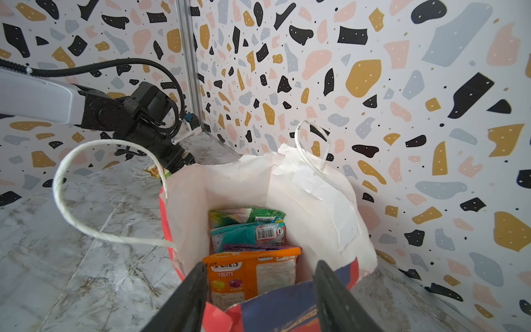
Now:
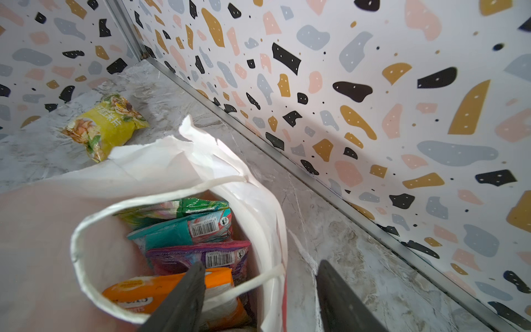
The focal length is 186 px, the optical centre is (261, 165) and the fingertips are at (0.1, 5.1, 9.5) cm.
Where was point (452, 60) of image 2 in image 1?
[421, 131]
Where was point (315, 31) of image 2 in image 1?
[339, 116]
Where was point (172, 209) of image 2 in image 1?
[246, 214]
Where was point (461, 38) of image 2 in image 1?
[422, 121]
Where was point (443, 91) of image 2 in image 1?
[421, 148]
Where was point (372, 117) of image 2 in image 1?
[381, 167]
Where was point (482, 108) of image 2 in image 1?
[446, 157]
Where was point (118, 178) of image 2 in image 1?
[232, 177]
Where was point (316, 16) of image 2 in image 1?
[341, 109]
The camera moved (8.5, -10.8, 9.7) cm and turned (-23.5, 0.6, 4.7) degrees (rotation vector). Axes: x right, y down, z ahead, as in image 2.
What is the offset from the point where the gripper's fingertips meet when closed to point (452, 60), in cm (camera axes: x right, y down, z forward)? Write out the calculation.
Same point in image 1: (421, 131)
Lens distortion: small
Corrected for the turn = (421, 131) rotated by (23.5, -0.6, -4.7) degrees = (442, 24)
Disparity in y = 24 - 60 = -36 px
Pixels from centre = 24 - 165 = -141 px
Depth = (focal length × move down - pixels from centre × move ahead) / disparity = (186 × (-10.8) - (-141) × 9.7) / (-36) = (-2008.8 - (-1367.7)) / (-36) = -641.1 / (-36) = 17.8 cm
Right of the camera ≈ 18.3 cm
Down from the camera ≈ -9.4 cm
From the fingertips = (right, down, depth) - fingertips = (18.3, -9.4, 17.8) - (0.1, 5.1, 9.5) = (18.2, -14.5, 8.3) cm
Between the fingers? no
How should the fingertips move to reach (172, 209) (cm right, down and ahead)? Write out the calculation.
Same point in image 1: (246, 214)
Lens distortion: small
Corrected for the turn = (246, 214) rotated by (23.5, -0.6, -4.7) degrees = (245, 138)
Disparity in x = 245 - 172 = 73 px
Pixels from centre = 245 - 261 = -16 px
Depth = (focal length × move right - pixels from centre × move ahead) / disparity = (186 × 8.5 - (-16) × 9.7) / 73 = (1581 - (-155.2)) / 73 = 1736.2 / 73 = 23.8 cm
Right of the camera ≈ -11.4 cm
Down from the camera ≈ 5.3 cm
From the fingertips = (right, down, depth) - fingertips = (-11.4, 5.3, 23.8) - (0.1, 5.1, 9.5) = (-11.5, 0.2, 14.3) cm
Between the fingers? no
